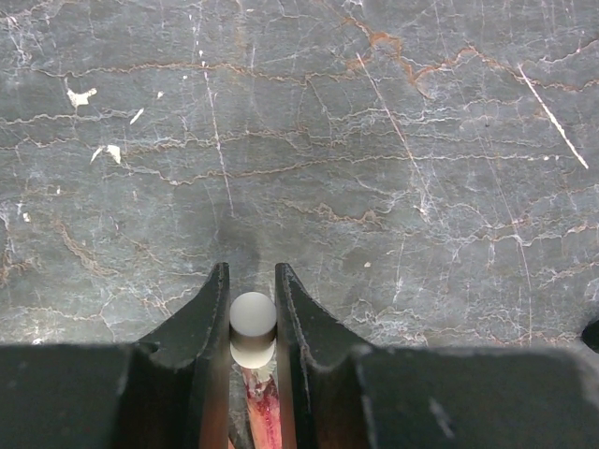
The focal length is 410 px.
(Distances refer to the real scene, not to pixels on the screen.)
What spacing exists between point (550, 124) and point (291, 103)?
14.2 centimetres

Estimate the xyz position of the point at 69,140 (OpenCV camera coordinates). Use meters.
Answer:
(-0.091, -0.033, 0.151)

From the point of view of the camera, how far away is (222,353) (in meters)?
0.082

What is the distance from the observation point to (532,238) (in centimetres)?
22.3

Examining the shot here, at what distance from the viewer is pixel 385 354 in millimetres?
35

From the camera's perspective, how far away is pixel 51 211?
0.150 meters

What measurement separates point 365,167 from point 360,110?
0.026 metres

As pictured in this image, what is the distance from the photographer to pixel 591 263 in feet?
0.776

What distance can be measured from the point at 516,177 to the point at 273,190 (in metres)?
0.129

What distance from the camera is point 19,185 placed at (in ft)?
0.480

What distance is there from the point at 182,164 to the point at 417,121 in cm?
11.3

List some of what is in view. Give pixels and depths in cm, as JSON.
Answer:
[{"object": "white round brush cap", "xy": [254, 318], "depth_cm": 11.9}, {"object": "red-stained nail", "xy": [263, 418], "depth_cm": 16.2}]

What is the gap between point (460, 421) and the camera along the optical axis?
32mm

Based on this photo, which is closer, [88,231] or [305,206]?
[88,231]

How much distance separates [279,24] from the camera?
17.6cm

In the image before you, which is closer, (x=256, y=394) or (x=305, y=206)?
(x=256, y=394)

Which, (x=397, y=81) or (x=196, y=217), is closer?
(x=196, y=217)

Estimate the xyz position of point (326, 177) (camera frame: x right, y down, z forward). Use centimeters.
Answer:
(1.2, -2.1, 18.6)
